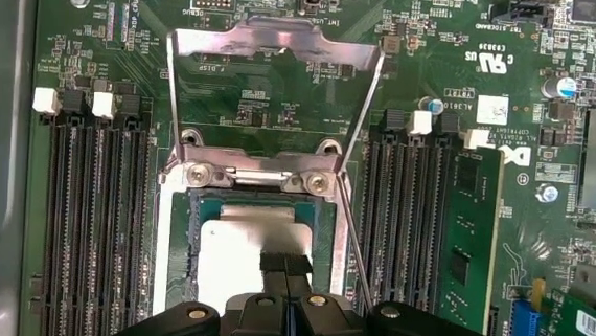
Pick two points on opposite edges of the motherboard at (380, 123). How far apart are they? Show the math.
Actual span ≈ 22.8 cm
Edge pixels: (32, 123), (589, 123)
Span in pixels = 589 - 32 = 557 px
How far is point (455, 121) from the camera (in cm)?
15.2
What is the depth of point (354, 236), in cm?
16.6
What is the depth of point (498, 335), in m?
0.17
